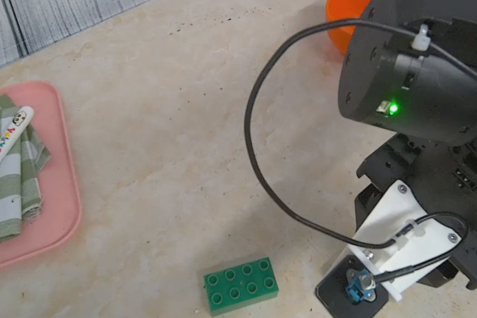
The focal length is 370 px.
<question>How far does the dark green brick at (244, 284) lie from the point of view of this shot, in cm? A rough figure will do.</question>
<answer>33 centimetres</answer>
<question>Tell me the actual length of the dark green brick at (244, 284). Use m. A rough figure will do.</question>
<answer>0.06 metres</answer>
